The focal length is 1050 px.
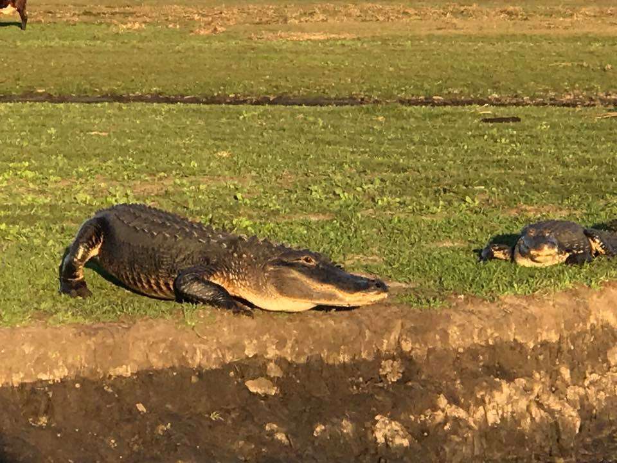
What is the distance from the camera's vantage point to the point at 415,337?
8.02m

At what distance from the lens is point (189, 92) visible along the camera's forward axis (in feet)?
84.8

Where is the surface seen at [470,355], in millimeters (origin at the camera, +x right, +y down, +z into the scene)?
(1240, 950, 8023)

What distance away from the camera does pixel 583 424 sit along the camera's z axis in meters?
7.91

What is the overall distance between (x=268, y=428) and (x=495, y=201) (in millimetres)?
6145

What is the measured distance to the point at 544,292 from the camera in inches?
342

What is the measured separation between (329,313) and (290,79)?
1966 centimetres

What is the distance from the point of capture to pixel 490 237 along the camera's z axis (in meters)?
10.7

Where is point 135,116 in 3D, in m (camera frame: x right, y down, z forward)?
(-3.35, -2.23, 20.30)

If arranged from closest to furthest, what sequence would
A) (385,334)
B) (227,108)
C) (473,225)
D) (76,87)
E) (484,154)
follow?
1. (385,334)
2. (473,225)
3. (484,154)
4. (227,108)
5. (76,87)

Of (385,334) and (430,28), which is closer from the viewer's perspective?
(385,334)

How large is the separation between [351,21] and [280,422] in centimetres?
3587

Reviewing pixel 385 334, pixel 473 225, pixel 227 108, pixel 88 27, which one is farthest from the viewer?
pixel 88 27

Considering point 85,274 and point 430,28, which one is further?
point 430,28

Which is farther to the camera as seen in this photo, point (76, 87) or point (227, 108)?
point (76, 87)

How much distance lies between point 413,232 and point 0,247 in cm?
409

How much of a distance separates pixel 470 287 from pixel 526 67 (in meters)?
21.4

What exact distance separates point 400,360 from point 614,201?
583 cm

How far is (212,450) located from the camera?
6.98 m

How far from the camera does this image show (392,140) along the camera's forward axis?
57.1 feet

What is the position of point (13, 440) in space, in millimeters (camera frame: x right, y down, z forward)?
(-1918, 1359, 6820)

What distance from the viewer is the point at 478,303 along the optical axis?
8.40 metres

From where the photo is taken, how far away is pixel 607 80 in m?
27.2
